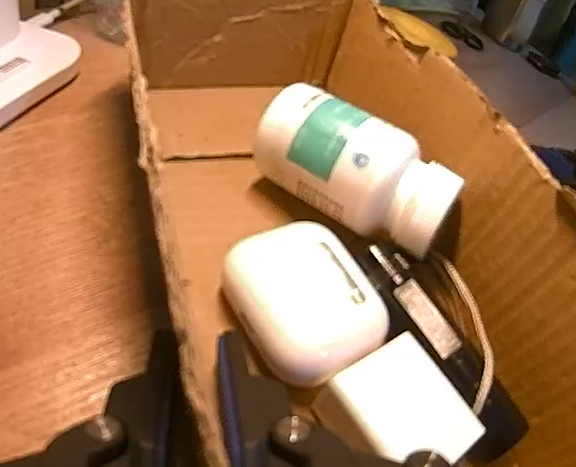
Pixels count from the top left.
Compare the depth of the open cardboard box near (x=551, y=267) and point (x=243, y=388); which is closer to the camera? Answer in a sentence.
Measured from the camera, the closer of the open cardboard box near (x=551, y=267) and point (x=243, y=388) is point (x=243, y=388).

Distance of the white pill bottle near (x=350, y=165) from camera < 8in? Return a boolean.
True

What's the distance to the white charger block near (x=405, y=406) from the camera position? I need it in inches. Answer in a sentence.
The distance between the lens and the white charger block near (x=405, y=406) is 4.5in.

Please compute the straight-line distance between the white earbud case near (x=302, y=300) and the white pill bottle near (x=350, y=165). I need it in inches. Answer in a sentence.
The segment joining the white earbud case near (x=302, y=300) and the white pill bottle near (x=350, y=165) has a length of 2.0in.

